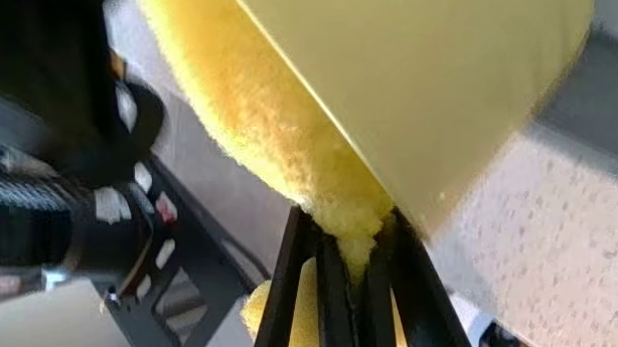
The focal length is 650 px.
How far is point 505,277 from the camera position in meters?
0.335

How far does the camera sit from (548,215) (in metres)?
0.313

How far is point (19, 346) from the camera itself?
1.811 m

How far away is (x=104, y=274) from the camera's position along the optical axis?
58.5 centimetres

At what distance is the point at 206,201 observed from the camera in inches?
24.05

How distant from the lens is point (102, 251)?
571 millimetres

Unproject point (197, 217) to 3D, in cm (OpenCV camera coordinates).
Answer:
(-10.2, 4.1, 58.9)

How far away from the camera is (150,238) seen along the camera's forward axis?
1.969 ft

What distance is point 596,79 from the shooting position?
0.433 metres

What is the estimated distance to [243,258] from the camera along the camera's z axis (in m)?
0.563
